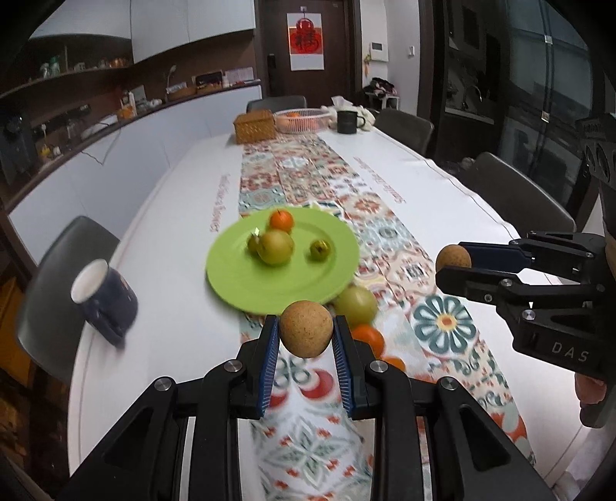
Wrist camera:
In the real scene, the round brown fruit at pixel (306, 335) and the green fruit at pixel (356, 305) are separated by 14 centimeters, point to point.
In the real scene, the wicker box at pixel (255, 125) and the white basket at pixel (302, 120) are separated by 20 centimeters, point to point.
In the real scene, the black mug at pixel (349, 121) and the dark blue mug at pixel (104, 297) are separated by 96 centimeters, point to point.
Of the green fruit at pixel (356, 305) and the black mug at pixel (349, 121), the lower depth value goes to the green fruit.
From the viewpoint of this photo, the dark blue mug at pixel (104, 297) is 22 centimeters away.
